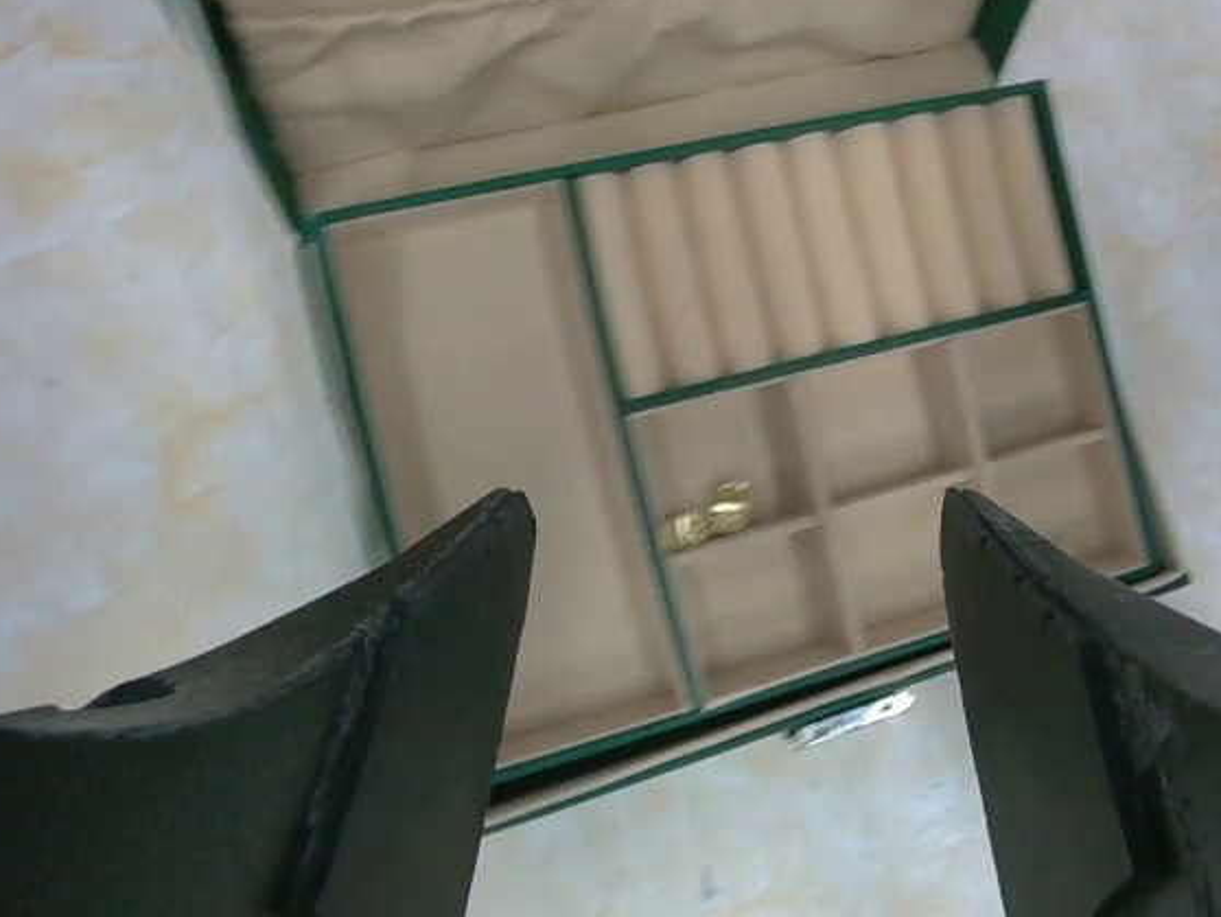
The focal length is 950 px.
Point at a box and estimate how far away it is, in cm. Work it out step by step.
Position in the image: (668, 184)
Edge pixels: (334, 338), (1046, 96)
Span in the image = √((1046 - 334)² + (338 - 96)²) = 752 px
Real span ≈ 22.0 cm
Depth = focal length × real span / span in the image = 950 × 22.0 / 752 = 27.8 cm
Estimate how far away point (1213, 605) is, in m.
0.349
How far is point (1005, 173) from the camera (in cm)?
28.7
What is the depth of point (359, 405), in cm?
24.9
